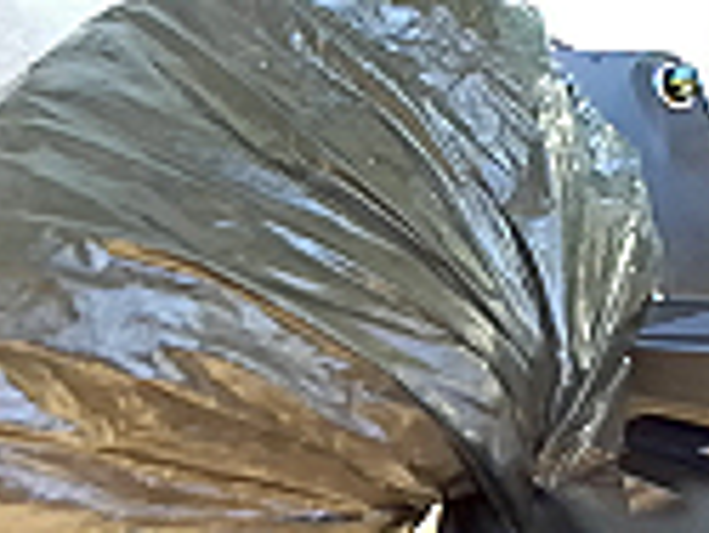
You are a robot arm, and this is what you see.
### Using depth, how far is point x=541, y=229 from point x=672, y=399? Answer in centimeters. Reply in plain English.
Measured in 3D, the distance from point x=541, y=229 to point x=672, y=399 is 11.4cm.

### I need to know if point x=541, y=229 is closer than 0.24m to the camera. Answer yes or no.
Yes

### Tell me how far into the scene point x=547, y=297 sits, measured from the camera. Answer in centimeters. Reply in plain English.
In camera coordinates, point x=547, y=297 has a depth of 12.8cm.

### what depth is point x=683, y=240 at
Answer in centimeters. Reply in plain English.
The estimated depth of point x=683, y=240 from the camera is 52.4cm.

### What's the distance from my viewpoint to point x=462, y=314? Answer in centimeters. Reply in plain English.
Point x=462, y=314 lies at roughly 11.8cm from the camera.

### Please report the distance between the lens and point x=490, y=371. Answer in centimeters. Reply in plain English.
The camera sees point x=490, y=371 at a depth of 11.4cm.

